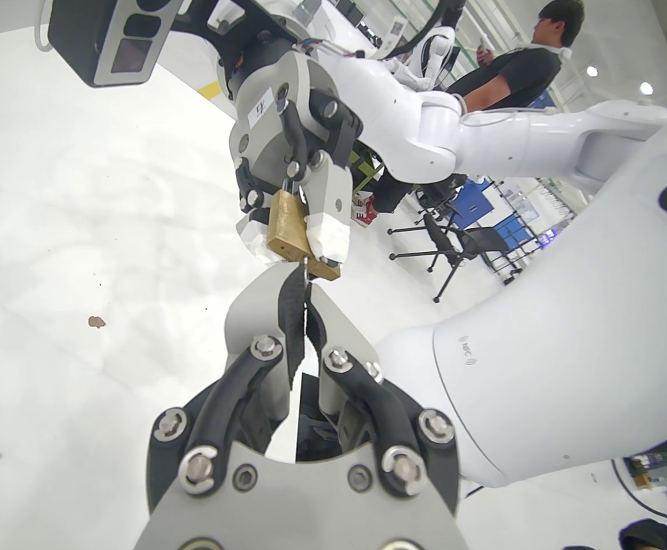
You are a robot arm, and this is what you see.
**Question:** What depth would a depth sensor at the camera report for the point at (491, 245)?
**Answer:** That's 101.8 inches.

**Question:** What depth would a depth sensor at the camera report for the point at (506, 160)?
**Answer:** That's 16.4 inches.

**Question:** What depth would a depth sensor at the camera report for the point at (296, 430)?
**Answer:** That's 12.3 inches.

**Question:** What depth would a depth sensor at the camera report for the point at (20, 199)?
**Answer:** That's 9.1 inches.

